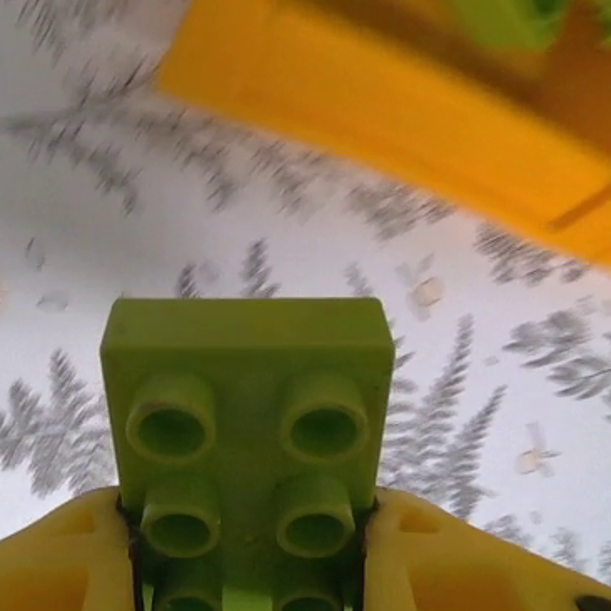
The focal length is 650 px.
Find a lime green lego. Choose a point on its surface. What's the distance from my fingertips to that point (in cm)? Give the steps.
Where the fingertips would meet: at (246, 529), depth ≈ 9.4 cm
Lime green lego: at (249, 403), depth ≈ 7.5 cm
Ahead = object depth - fingertip depth = 7.5 - 9.4 = -1.9 cm
Right of the fingertips ≈ 0.0 cm
Down from the fingertips ≈ -2.1 cm
Total distance = sqrt(ahead^2 + right^2 + down^2) = sqrt((-1.9)^2 + 0.0^2 + (-2.1)^2) = 2.8 cm
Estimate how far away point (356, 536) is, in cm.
8.1
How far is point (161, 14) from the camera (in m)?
0.154
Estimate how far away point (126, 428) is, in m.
0.073
